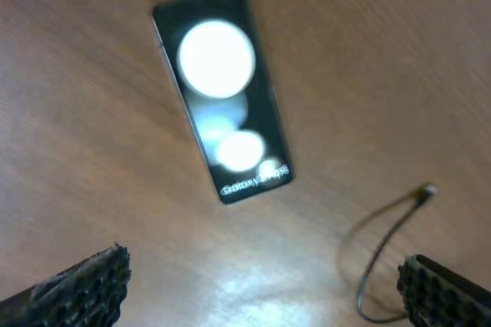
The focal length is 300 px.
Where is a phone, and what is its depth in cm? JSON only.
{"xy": [206, 27], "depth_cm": 21.7}
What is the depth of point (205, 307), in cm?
28.9
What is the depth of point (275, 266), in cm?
29.4
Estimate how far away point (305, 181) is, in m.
0.276
